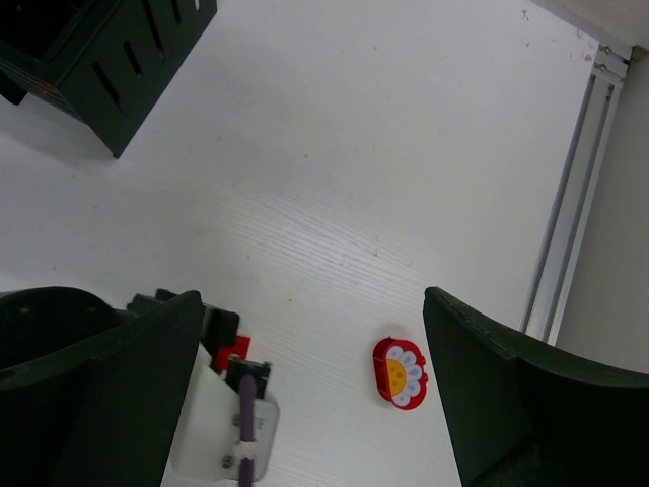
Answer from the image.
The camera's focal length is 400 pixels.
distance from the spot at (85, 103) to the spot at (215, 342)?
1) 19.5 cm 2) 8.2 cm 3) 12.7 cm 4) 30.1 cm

1

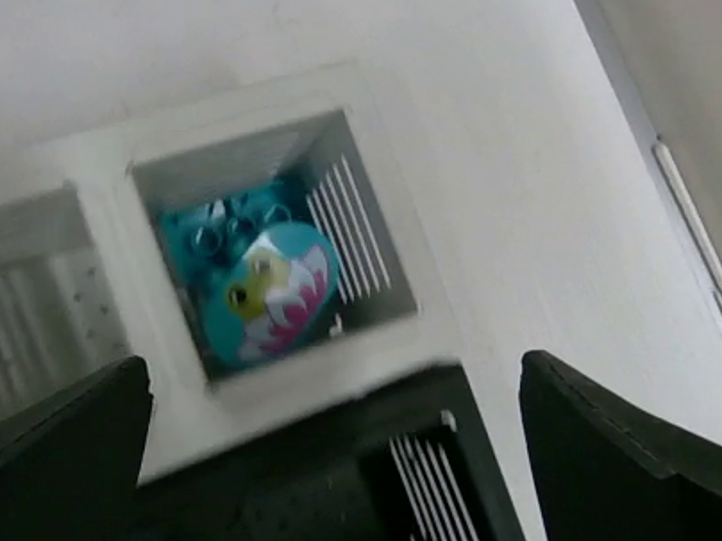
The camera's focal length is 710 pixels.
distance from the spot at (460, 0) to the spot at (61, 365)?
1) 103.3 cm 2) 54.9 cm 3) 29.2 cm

3

